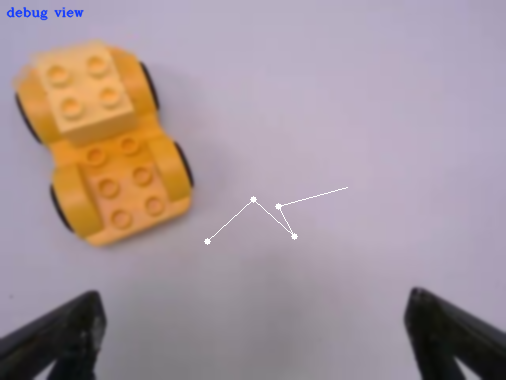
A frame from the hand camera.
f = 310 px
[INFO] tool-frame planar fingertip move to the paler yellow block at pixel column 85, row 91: Left 7.5 cm, up 5.4 cm
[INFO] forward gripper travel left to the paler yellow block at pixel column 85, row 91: 7.0 cm
